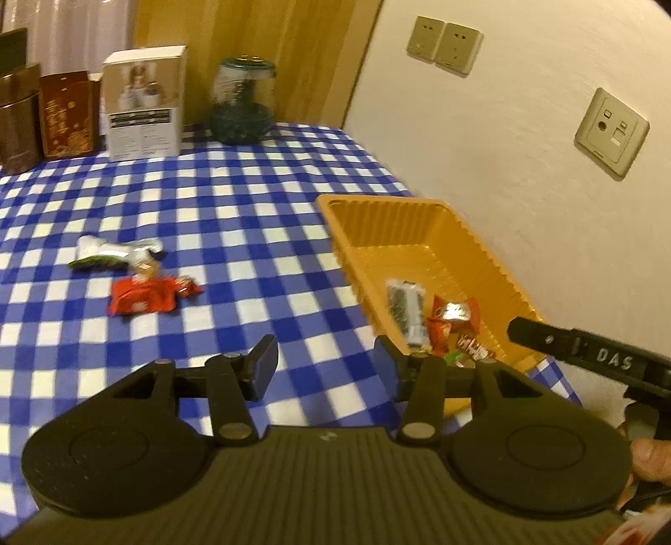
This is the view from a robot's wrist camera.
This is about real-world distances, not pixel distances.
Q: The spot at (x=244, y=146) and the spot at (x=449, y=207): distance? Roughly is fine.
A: 0.38 meters
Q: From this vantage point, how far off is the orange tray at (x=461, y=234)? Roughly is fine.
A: 0.40 meters
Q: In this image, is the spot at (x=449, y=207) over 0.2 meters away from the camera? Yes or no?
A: Yes
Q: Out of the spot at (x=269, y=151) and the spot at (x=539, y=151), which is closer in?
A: The spot at (x=539, y=151)
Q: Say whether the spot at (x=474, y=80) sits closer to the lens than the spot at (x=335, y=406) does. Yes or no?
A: No
